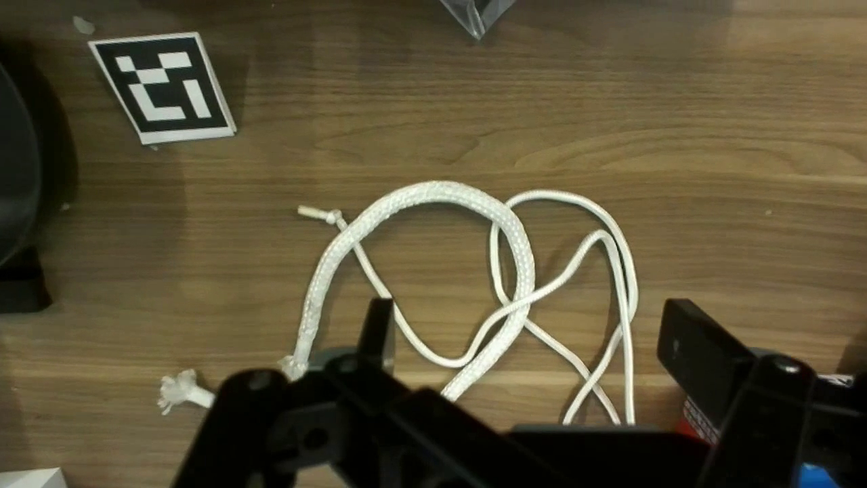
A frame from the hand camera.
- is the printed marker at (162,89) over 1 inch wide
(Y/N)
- Y
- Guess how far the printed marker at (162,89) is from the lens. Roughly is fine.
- 31 centimetres
